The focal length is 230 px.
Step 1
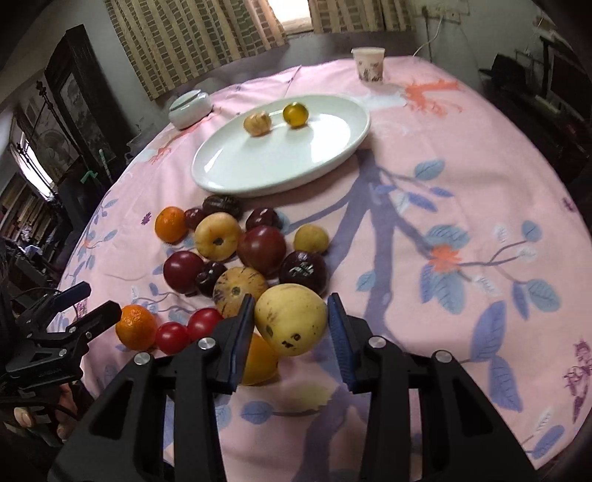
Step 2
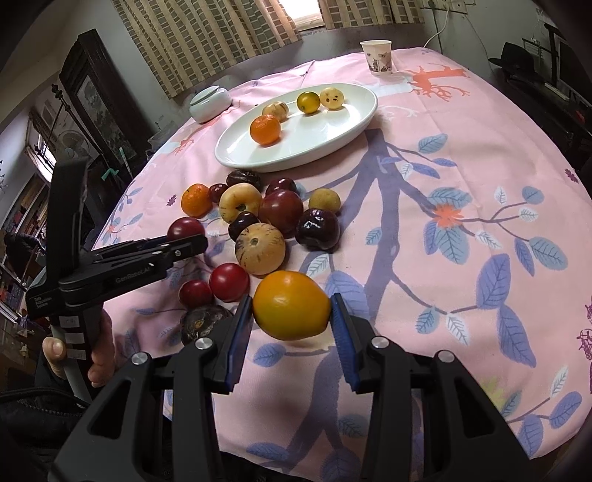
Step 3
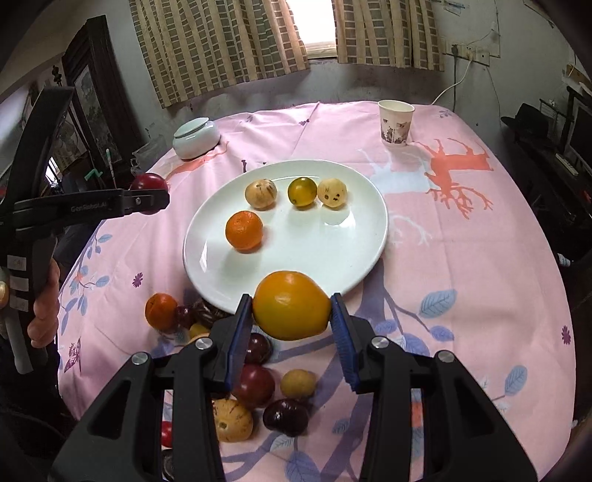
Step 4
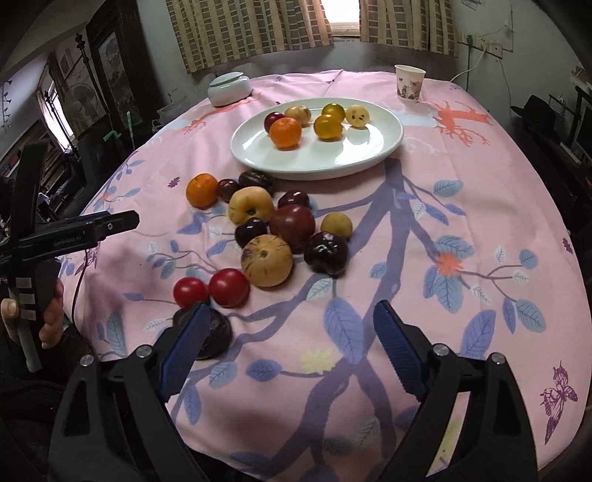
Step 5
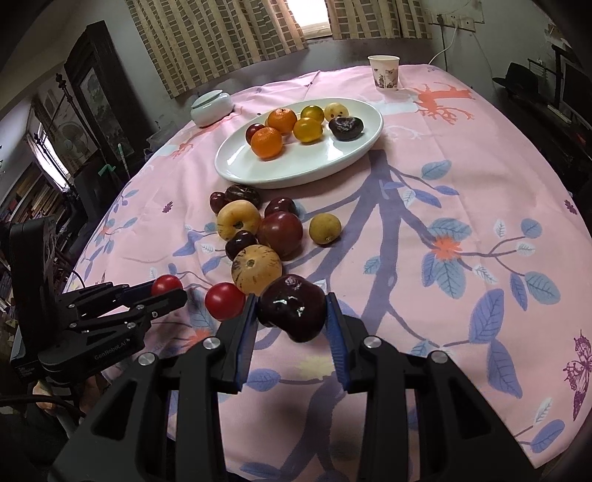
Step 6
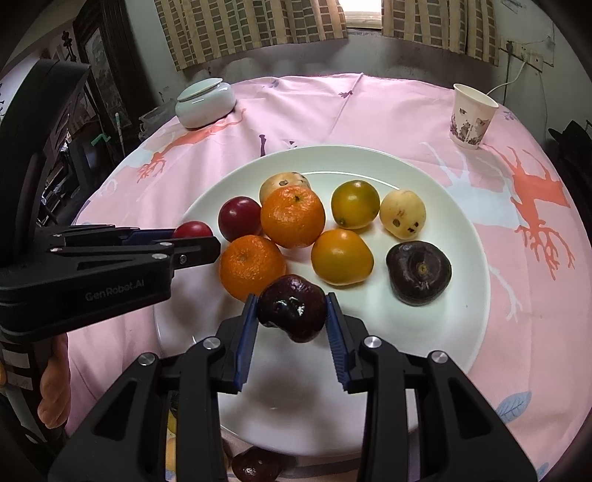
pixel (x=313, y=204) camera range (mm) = 150
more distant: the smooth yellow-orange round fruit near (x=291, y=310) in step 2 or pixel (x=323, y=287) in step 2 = pixel (x=323, y=287) in step 2
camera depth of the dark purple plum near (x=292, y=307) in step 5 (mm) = 105
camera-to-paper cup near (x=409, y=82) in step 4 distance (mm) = 361
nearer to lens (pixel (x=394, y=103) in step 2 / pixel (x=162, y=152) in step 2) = pixel (x=394, y=103) in step 2
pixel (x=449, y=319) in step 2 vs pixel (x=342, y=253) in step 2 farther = pixel (x=342, y=253) in step 2
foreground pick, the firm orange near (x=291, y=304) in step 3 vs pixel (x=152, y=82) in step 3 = firm orange near (x=291, y=304) in step 3
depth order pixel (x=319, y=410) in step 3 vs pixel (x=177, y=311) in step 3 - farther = pixel (x=177, y=311) in step 3
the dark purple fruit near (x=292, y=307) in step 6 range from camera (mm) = 103
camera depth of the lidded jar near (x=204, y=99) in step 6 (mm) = 372
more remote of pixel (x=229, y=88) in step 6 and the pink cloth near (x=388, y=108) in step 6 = pixel (x=229, y=88) in step 6
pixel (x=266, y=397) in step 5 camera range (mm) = 119
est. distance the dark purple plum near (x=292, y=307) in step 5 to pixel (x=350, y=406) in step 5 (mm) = 71
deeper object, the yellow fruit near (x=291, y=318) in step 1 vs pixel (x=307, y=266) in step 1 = pixel (x=307, y=266) in step 1
